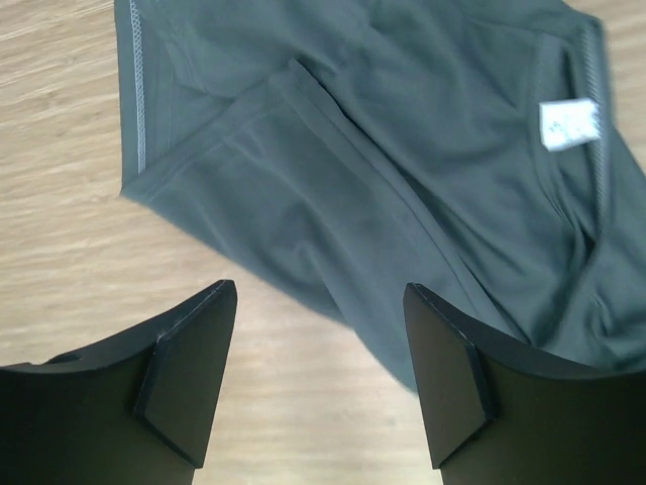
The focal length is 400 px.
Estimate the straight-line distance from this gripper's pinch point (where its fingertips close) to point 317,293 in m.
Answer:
0.14

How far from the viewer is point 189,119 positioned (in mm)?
285

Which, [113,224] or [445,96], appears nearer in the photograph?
[445,96]

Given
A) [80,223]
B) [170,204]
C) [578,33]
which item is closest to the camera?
[578,33]

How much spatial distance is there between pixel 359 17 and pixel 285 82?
2.44 inches

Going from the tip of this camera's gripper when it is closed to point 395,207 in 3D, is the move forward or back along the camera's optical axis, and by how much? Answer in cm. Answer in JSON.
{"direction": "forward", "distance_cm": 11.9}

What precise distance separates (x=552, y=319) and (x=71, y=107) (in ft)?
1.24

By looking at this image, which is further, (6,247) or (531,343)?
(6,247)

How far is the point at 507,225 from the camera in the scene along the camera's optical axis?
0.837 feet

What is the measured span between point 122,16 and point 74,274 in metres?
0.21

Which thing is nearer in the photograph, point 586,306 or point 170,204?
point 586,306

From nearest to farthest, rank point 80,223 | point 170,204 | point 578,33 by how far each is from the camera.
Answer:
1. point 578,33
2. point 170,204
3. point 80,223

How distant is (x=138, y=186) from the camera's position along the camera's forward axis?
0.30 meters

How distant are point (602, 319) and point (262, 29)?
288mm

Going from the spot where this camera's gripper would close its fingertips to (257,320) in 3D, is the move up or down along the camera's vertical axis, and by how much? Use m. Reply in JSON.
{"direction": "down", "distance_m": 0.043}

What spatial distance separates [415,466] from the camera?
30.6cm

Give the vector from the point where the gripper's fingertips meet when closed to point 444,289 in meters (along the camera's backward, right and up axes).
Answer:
(-0.112, 0.082, -0.013)

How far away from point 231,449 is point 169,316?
0.937ft

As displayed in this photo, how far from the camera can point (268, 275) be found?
29.5 centimetres

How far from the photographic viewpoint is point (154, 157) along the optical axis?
0.30m

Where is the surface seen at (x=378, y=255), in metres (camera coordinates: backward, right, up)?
(-0.277, 0.037, -0.009)

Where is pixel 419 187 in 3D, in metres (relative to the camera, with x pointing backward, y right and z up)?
(-0.258, 0.062, 0.036)

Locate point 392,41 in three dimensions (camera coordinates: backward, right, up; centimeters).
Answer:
(-24.8, 4.3, 12.6)

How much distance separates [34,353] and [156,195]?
0.675ft

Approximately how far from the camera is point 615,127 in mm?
234

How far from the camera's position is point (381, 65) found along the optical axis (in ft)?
0.83

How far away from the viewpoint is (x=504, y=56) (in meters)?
0.24
